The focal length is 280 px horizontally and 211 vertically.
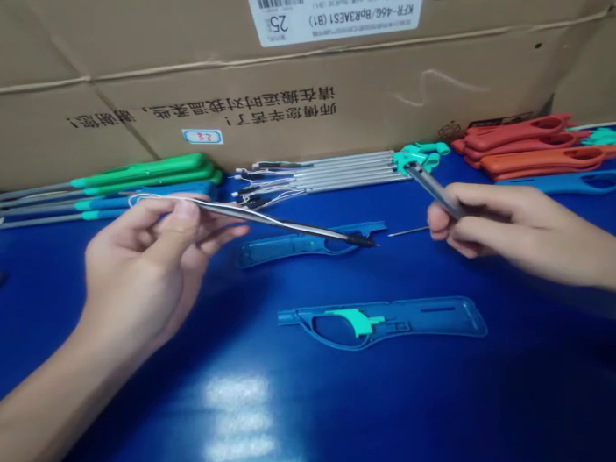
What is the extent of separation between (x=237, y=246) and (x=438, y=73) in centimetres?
32.2

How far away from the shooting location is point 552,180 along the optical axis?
292 millimetres

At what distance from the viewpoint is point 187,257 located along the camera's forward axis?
0.710ft

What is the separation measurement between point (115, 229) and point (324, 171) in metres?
0.245

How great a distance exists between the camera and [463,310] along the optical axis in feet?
0.731

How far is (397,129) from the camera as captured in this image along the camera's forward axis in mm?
340

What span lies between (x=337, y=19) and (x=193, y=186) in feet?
0.851

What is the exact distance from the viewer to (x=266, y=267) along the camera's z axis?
0.277 m

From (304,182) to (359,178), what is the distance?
70mm

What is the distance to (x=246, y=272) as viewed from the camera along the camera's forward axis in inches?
10.85

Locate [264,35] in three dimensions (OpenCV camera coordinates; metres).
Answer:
(-0.039, -0.226, 0.222)

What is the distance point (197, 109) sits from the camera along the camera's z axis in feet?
0.957

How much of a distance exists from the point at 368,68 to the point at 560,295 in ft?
1.060

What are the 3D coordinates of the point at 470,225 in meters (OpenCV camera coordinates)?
(0.099, -0.005, 0.168)

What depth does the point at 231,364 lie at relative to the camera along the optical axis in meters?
0.233

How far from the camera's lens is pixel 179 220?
0.181 meters

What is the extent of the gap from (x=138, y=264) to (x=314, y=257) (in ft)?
0.498

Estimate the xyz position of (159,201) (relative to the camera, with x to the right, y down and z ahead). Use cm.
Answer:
(-10.0, -2.7, 19.4)
